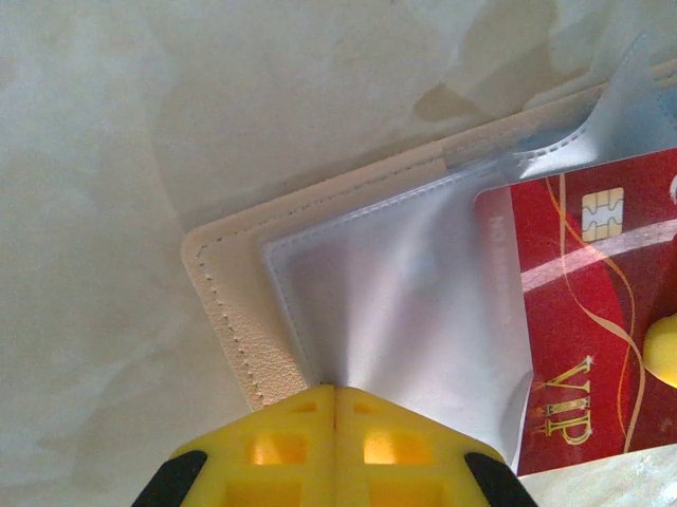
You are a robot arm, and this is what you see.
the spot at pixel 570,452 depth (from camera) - 4 inches
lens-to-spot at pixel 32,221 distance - 3 inches
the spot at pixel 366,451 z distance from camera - 3 inches
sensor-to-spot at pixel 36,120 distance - 3 inches
